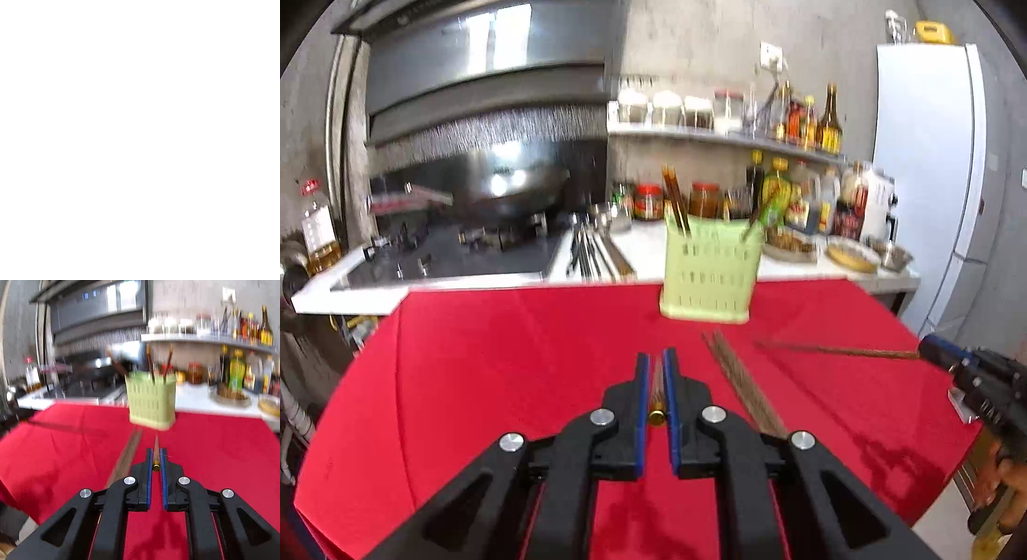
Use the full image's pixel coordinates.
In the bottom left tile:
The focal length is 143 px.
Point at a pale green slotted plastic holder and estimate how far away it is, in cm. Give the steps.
Position in the image: (150, 403)
Endpoints: (128, 400), (175, 401)
Apparent span = √((175 − 128)² + (401 − 400)²) = 47 px
True span ≈ 14.1 cm
Depth = focal length × true span / apparent span = 143 × 14.1 / 47 = 42.9 cm
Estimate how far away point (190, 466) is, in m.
0.280
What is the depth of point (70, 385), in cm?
93.9
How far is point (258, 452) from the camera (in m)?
0.290
